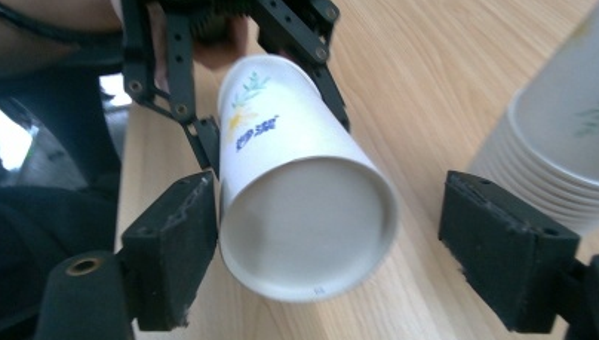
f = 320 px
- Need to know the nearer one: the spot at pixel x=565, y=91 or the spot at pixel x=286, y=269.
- The spot at pixel x=286, y=269.
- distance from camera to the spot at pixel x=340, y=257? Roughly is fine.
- 11 cm.
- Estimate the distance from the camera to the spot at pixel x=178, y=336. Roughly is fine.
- 20 cm.
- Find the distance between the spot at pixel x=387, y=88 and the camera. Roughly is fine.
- 32 cm.
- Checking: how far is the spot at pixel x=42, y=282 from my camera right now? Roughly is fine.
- 26 cm.
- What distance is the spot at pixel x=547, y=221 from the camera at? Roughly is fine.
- 7 cm.
